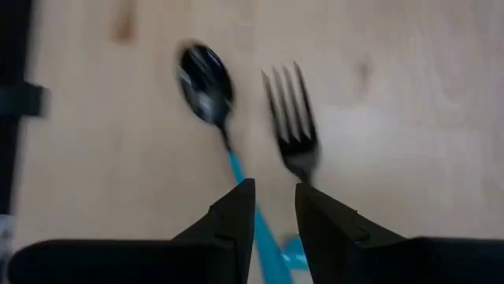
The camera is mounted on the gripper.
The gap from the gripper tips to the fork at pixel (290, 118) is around 6.6 cm.
